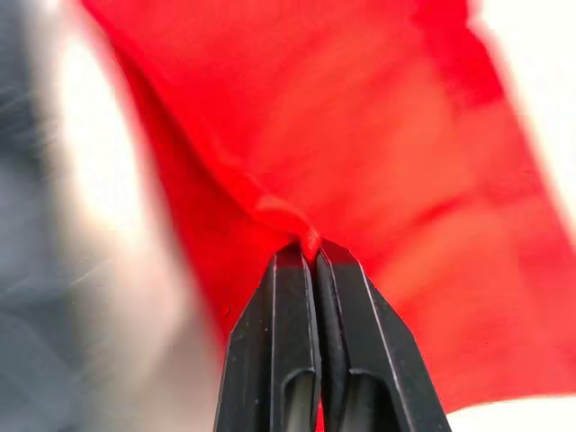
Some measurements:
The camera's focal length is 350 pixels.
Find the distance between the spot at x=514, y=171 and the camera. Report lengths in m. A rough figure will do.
Maybe 0.16 m.
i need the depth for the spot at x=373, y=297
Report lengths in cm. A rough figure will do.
The spot at x=373, y=297 sits about 7 cm away.
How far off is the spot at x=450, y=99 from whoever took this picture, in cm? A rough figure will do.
It's 16 cm away.
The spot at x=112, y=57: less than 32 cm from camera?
Yes.
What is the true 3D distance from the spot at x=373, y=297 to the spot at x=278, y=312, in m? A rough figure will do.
About 0.02 m apart.
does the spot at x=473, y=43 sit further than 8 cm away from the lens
Yes.
